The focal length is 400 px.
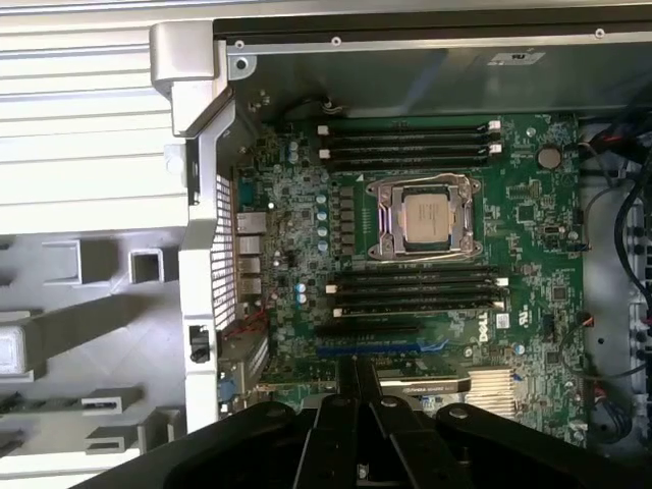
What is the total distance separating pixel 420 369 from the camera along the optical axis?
0.996 ft

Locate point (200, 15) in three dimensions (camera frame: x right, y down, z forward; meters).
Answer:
(-0.117, -0.218, 0.371)

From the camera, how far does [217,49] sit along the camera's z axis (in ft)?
0.684

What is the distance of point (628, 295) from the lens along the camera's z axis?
0.354 meters

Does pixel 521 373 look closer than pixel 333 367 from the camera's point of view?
No

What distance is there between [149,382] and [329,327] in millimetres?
179

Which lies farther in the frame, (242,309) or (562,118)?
(562,118)

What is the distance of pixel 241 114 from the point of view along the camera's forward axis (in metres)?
0.242

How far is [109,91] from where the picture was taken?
1.238ft

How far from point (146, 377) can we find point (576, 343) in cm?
39.6

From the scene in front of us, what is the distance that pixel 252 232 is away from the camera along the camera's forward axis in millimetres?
331

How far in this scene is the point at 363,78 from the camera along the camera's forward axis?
27.2 centimetres

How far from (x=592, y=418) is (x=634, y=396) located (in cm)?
4.1

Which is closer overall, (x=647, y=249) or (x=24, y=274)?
(x=647, y=249)

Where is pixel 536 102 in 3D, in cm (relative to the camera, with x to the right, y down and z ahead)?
(17.4, -12.1, 32.8)

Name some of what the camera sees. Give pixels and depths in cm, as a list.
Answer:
- green motherboard (530,204): 35.5 cm
- silver processor (428,215): 34.9 cm

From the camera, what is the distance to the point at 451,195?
35.1 centimetres

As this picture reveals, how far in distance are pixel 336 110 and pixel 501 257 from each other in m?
0.194
